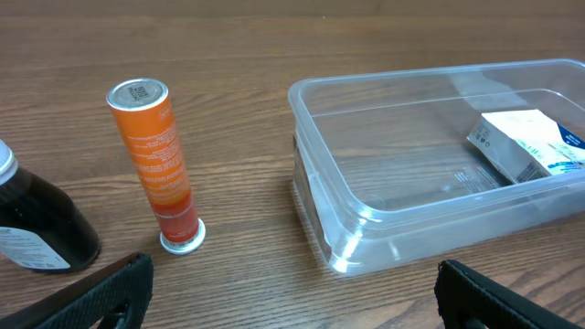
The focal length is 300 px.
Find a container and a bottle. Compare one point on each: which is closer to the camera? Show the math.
Container: at (405, 196), depth ≈ 28.8 cm
Bottle: at (49, 241), depth ≈ 17.9 cm
Comparison: 17.9 < 28.8
Closer: bottle
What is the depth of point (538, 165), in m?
0.271
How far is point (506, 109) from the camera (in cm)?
33.5
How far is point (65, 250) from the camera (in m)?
0.191
